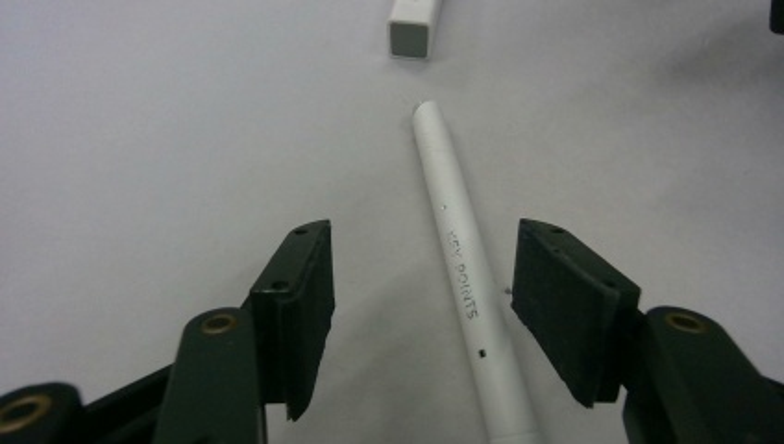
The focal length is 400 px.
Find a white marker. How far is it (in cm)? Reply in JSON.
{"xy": [511, 424], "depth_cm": 9.9}
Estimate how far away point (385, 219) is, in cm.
14.5
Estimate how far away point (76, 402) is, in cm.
5.4
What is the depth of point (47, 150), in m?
0.17
